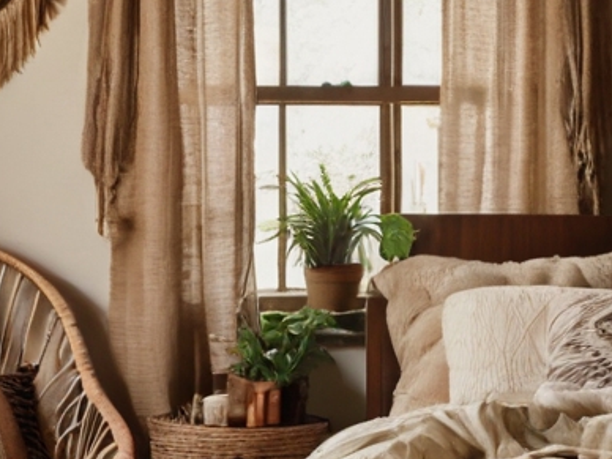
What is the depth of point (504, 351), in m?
3.26
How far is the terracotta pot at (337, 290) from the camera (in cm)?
397.5
